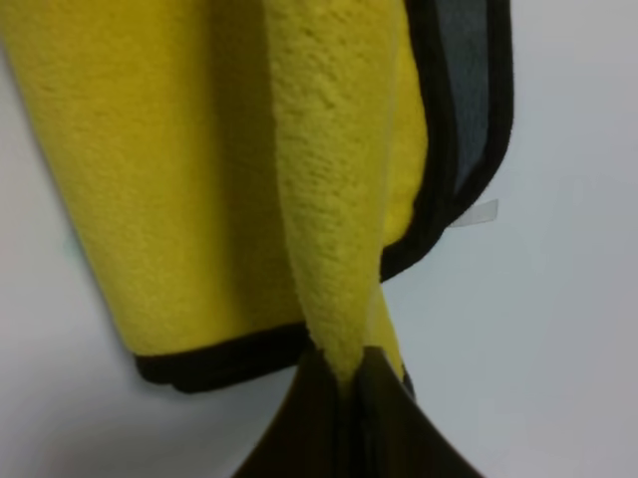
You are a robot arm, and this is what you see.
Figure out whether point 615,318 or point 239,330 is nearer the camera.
Point 239,330
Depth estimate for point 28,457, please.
20.4 centimeters
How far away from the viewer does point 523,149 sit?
23.9 centimeters
